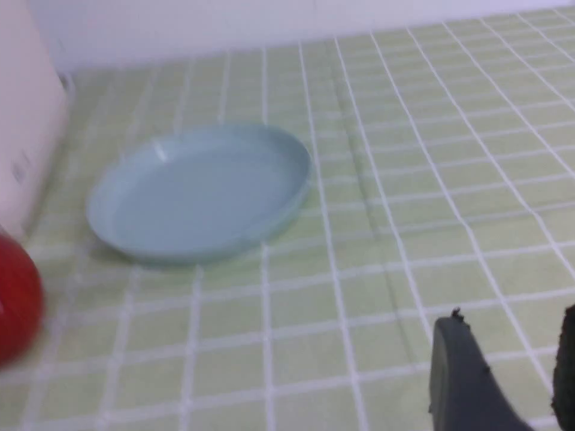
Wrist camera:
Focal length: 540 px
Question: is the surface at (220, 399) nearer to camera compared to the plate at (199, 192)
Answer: yes

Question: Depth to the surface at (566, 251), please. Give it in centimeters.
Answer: 34.3

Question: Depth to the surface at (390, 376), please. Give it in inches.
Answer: 11.4

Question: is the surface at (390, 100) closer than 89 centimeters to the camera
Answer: yes

